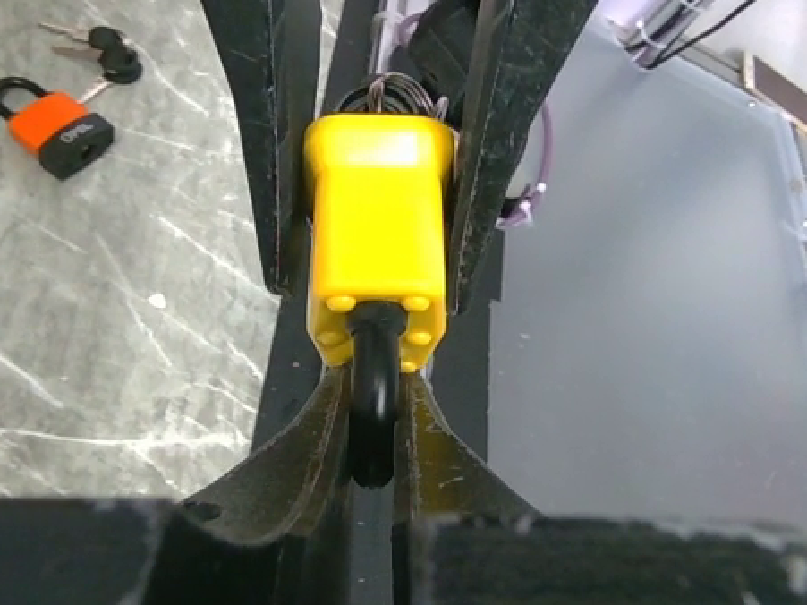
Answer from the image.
true width of the padlock: 4.2 cm
the padlock depth (from camera): 40.9 cm
